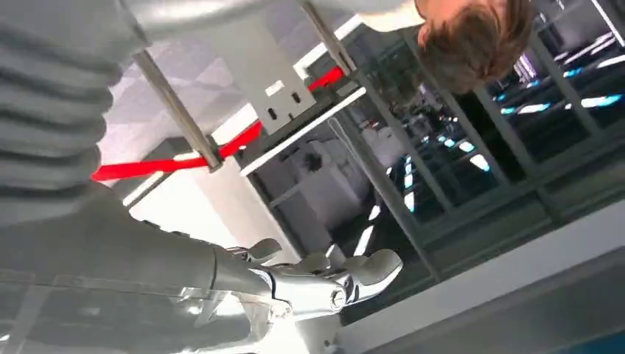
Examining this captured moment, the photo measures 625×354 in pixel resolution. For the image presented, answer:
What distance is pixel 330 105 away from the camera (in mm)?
1143
